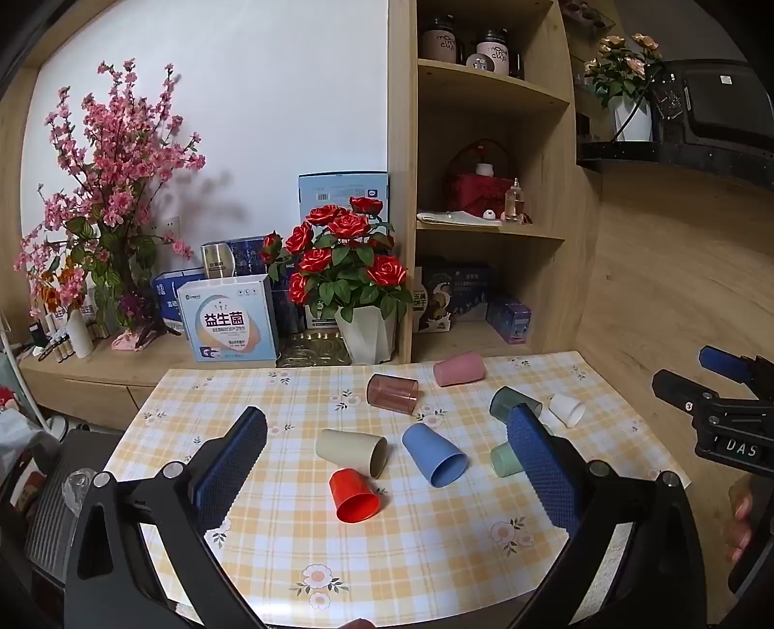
Edge to edge, how wide is the brownish translucent cup @ (396, 394)?
a: 6.9 cm b: 4.5 cm
Answer:
a
How far does the brownish translucent cup @ (396, 394) extend at its longest?
a: 61.4 cm b: 33.8 cm c: 18.6 cm d: 10.2 cm
Answer:
d
Any idea how far the blue cup @ (439, 459) is from the brownish translucent cup @ (396, 394)?
a: 19.3 cm b: 30.4 cm c: 12.2 cm
Answer:
a
Do you think the brownish translucent cup @ (396, 394) or the blue cup @ (439, 459) is closer to the camera?
a: the blue cup b: the brownish translucent cup
Answer:
a
